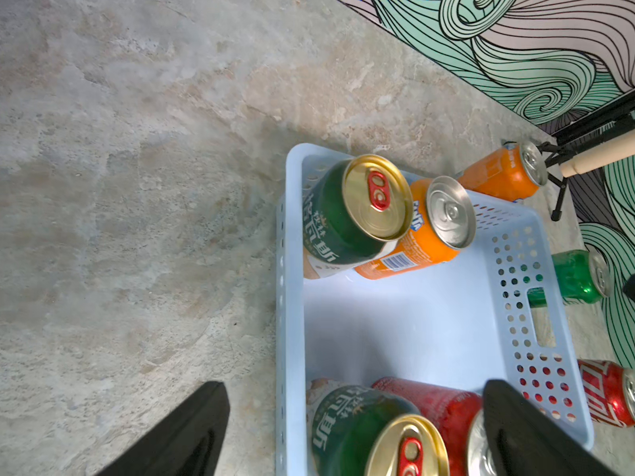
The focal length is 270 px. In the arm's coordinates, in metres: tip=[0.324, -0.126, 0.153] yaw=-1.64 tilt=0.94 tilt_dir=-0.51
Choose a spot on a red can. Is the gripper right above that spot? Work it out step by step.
Red can: at (617, 400)
Where the gripper would land: (295, 376)
Error right in the picture ≈ 0.359 m
Error up in the picture ≈ -0.039 m
Picture right, in the arm's axes = (cos(yaw), sin(yaw)) = (cos(-1.64), sin(-1.64)) = (-0.069, -0.998)
Picture up, in the arm's axes = (-sin(yaw), cos(yaw)) = (0.998, -0.069)
Move = error right × picture right + error up × picture up = 0.359 × (-0.069, -0.998) + (-0.039) × (0.998, -0.069) = (-0.064, -0.356) m
Goal = tip + move = (0.324, -0.126) + (-0.064, -0.356) = (0.260, -0.482) m
Distance to move = √((-0.064)² + (-0.356)²) = 0.362 m
Lined up (within 0.02 m)? 0.362 ≥ 0.02, so no
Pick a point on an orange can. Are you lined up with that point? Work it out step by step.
Orange can: at (442, 230)
Where the gripper would land: (295, 376)
Error right in the picture ≈ 0.091 m
Error up in the picture ≈ 0.088 m
Picture right, in the arm's axes = (cos(yaw), sin(yaw)) = (cos(-1.64), sin(-1.64)) = (-0.069, -0.998)
Picture up, in the arm's axes = (-sin(yaw), cos(yaw)) = (0.998, -0.069)
Move = error right × picture right + error up × picture up = 0.091 × (-0.069, -0.998) + 0.088 × (0.998, -0.069) = (0.082, -0.097) m
Goal = tip + move = (0.324, -0.126) + (0.082, -0.097) = (0.406, -0.223) m
Distance to move = √(0.082² + (-0.097)²) = 0.127 m
Lined up (within 0.02 m)? 0.127 ≥ 0.02, so no
